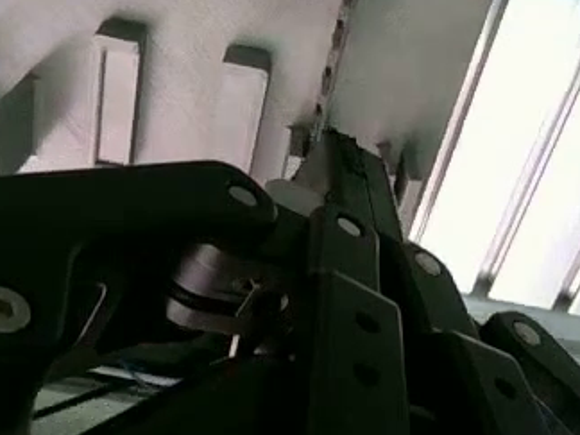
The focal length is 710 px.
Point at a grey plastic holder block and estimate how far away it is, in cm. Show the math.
Position in the image: (119, 42)
Edges: (92, 90), (138, 92)
Size in the image = sqrt((138 - 92)**2 + (92 - 90)**2) = 46 px
Physical size ~ 1.7 cm
Distance from the camera = focal length * physical size / size in the image = 710 * 1.7 / 46 = 26.2 cm
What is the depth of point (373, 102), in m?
0.28
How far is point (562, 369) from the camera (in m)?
0.12
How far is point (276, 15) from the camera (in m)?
0.26
